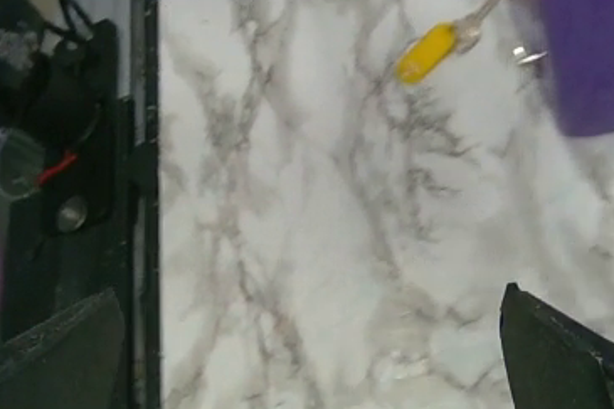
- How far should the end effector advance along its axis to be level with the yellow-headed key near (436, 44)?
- 28.3 centimetres
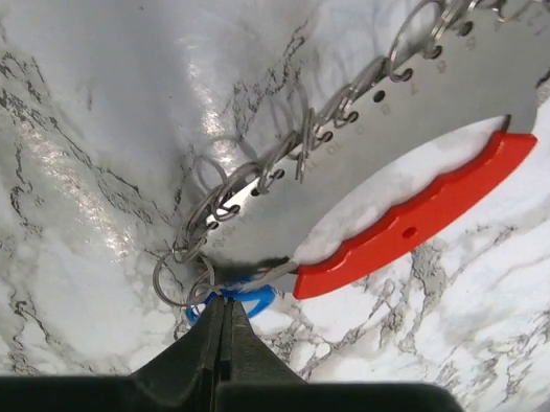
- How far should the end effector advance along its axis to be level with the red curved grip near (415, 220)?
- 4.3 centimetres
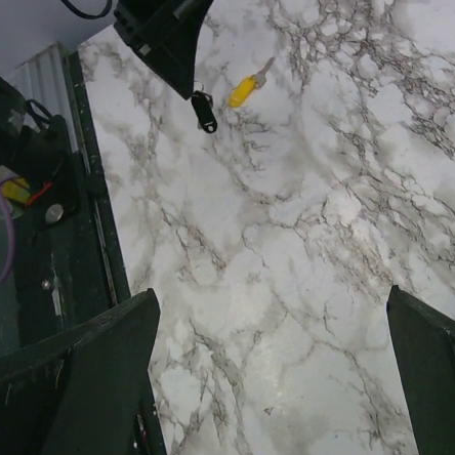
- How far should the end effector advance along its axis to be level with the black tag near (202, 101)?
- 34.4 centimetres
